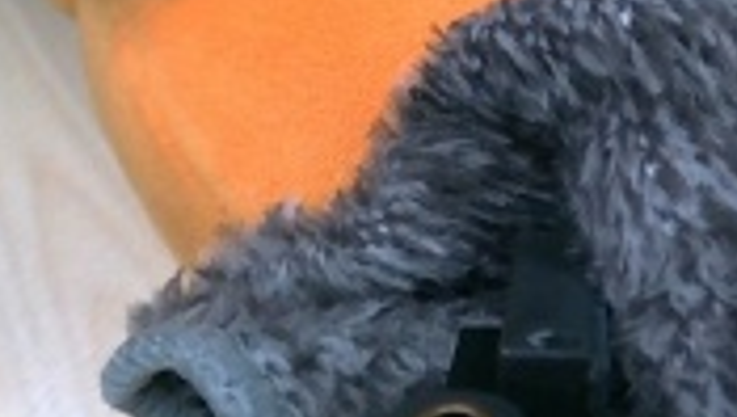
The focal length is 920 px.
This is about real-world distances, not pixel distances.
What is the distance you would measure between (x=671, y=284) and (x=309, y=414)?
3.8cm

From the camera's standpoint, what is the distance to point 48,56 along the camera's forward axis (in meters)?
0.253

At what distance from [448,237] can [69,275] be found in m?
0.136

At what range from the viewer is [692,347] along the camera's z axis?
0.075m

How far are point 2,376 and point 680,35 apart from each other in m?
0.162

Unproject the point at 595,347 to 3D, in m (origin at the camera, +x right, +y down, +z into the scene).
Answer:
(0.019, 0.012, 0.075)

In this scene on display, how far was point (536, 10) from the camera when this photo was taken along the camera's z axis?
0.089m

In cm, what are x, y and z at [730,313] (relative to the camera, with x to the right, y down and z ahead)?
(3.2, 0.9, 7.7)

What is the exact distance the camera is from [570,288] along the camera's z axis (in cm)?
8.1

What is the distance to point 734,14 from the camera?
0.080m

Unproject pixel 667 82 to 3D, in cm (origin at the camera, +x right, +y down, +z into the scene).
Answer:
(2.7, -1.2, 8.0)

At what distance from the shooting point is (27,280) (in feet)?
0.699

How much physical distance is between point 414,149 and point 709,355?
3.8cm

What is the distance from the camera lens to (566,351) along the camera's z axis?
7.2 cm

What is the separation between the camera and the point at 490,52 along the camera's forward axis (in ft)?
0.299

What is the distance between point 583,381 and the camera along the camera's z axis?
72 millimetres
